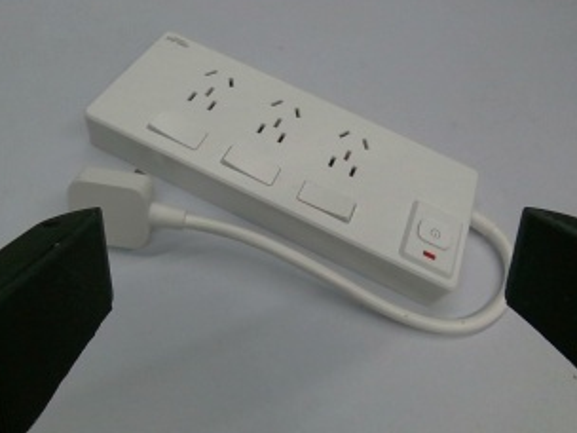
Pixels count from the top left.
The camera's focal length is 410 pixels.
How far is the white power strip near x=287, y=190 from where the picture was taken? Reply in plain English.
The camera is 214 mm from the white power strip near x=287, y=190.

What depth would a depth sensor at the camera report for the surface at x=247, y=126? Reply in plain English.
It's about 230 mm away.

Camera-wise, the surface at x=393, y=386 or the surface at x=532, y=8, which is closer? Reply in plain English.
It looks like the surface at x=393, y=386 is nearer.

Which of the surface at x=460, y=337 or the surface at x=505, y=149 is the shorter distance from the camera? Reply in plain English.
The surface at x=460, y=337, I think.

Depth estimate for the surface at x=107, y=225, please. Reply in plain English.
Roughly 193 mm from the viewpoint.

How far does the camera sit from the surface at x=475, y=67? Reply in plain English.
Looks like 342 mm.

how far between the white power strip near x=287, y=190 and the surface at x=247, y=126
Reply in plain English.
46 mm

